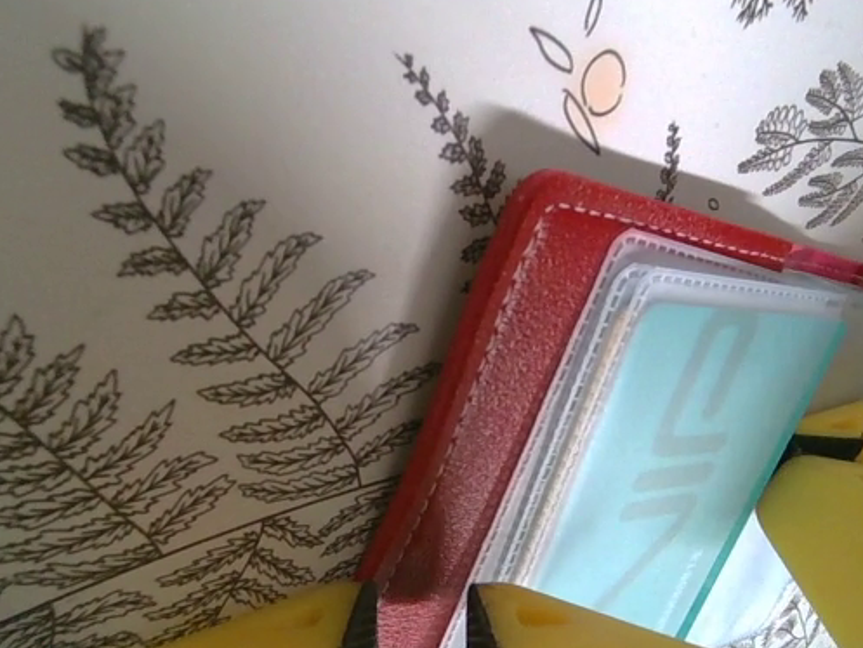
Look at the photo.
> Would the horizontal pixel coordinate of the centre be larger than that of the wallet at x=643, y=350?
no
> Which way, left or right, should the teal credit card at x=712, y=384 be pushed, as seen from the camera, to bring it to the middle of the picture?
left
